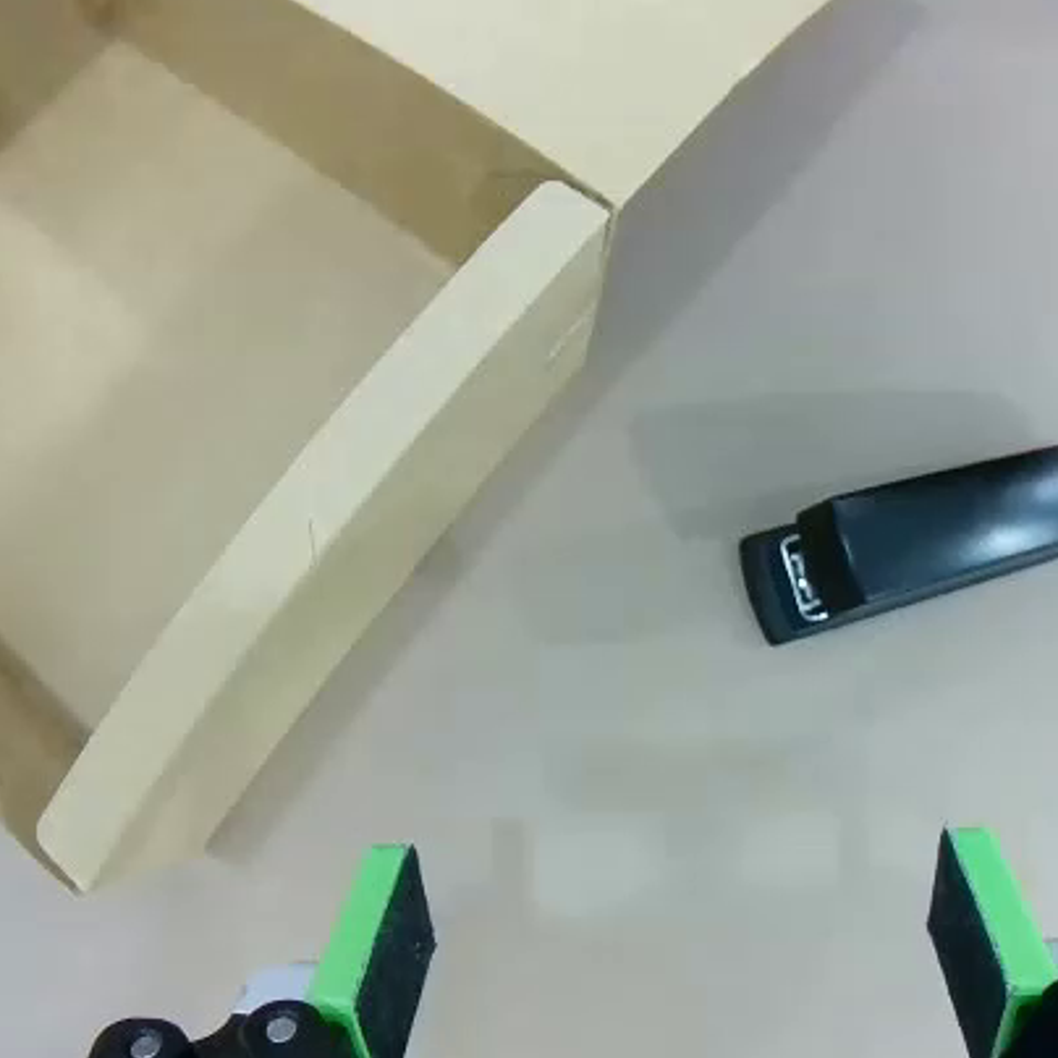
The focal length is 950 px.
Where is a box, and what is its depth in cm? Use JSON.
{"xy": [221, 226], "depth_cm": 26.5}
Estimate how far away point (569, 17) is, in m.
0.200
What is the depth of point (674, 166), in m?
0.288
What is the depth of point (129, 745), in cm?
15.8
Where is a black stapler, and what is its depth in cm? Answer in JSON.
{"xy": [870, 551], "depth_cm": 22.2}
